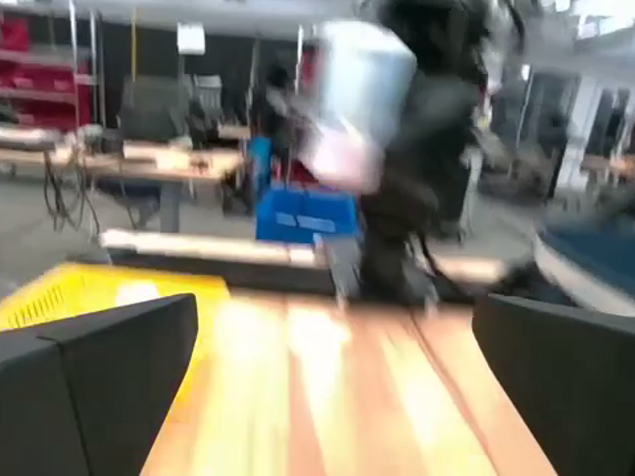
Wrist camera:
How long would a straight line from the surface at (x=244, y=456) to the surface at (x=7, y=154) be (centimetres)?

about 177 centimetres

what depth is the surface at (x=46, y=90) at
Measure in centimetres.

about 363 centimetres

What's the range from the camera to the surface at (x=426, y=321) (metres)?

about 0.48 metres

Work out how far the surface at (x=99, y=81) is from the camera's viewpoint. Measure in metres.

about 3.72 metres

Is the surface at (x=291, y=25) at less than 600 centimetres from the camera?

yes

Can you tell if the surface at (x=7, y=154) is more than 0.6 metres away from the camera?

yes

